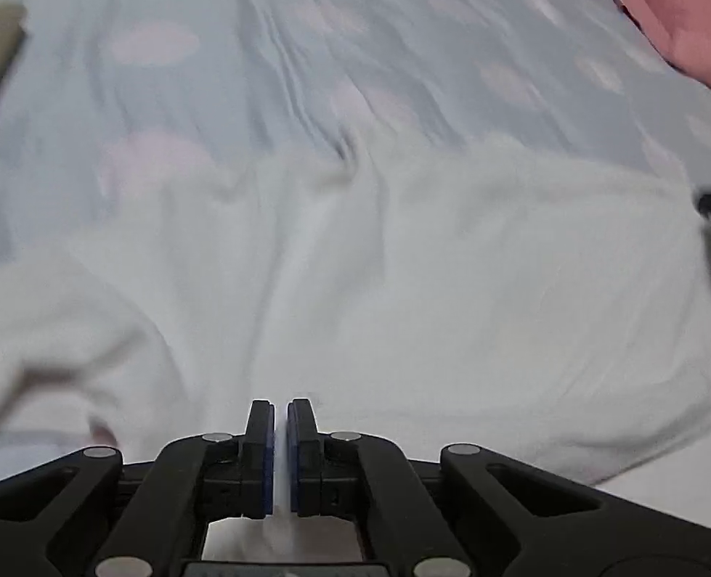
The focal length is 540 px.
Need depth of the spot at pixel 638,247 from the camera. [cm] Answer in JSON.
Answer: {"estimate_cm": 38.9}
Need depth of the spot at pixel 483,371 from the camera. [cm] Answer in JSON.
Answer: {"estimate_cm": 27.7}
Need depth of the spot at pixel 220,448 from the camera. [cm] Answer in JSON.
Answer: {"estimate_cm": 10.2}
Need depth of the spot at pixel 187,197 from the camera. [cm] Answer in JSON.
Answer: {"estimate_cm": 28.9}
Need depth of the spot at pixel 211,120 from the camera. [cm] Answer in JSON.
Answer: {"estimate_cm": 33.8}
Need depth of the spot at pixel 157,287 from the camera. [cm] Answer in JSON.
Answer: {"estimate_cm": 25.3}
